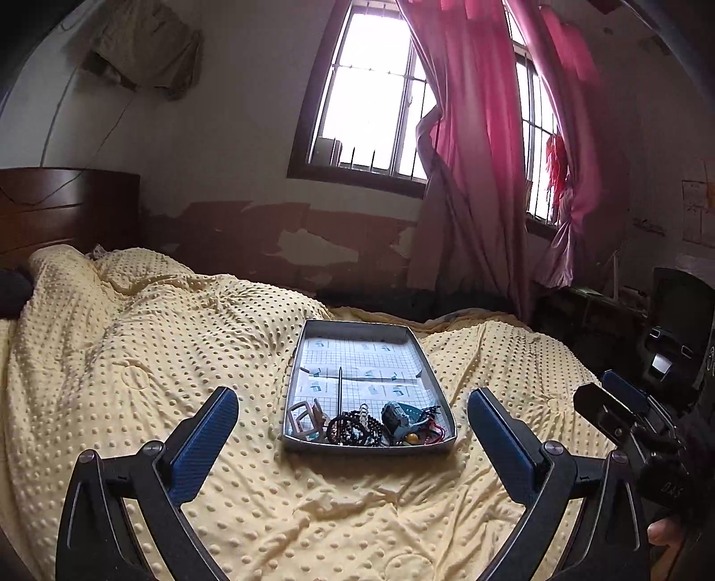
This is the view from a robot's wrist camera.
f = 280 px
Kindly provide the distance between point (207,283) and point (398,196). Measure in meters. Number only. 0.908
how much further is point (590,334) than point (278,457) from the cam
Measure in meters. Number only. 0.650
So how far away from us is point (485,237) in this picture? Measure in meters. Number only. 1.142
